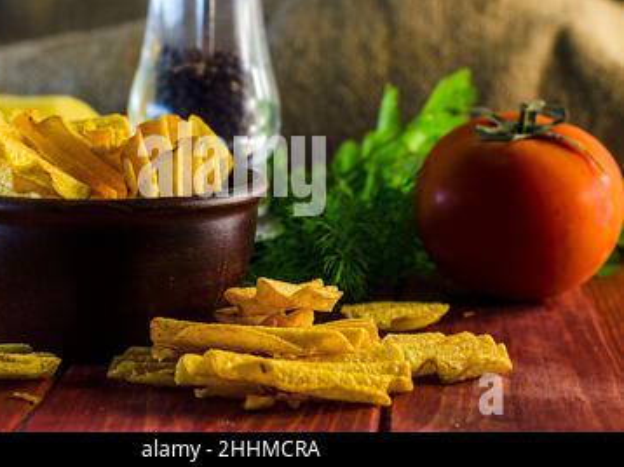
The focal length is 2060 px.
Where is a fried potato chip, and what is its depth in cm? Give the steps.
Location: (257, 338)
Edges: (150, 335), (377, 340)
Apparent span = sqrt((377 - 150)**2 + (340 - 335)**2) = 227 px
True span ~ 7.8 cm
Depth = focal length * true span / apparent span = 2060 * 7.8 / 227 = 70.8 cm
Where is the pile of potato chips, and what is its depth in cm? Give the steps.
Location: (307, 349)
Edges: (112, 363), (506, 349)
Apparent span = sqrt((506 - 112)**2 + (363 - 349)**2) = 394 px
True span ~ 13.6 cm
Depth = focal length * true span / apparent span = 2060 * 13.6 / 394 = 71.1 cm
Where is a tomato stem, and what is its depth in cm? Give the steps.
Location: (530, 128)
Edges: (476, 115), (603, 168)
Apparent span = sqrt((603 - 476)**2 + (168 - 115)**2) = 138 px
True span ~ 5.7 cm
Depth = focal length * true span / apparent span = 2060 * 5.7 / 138 = 85.1 cm
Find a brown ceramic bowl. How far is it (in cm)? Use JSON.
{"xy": [96, 262], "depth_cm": 72.0}
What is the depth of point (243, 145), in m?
0.924
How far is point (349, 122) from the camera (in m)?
1.168
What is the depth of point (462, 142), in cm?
84.7
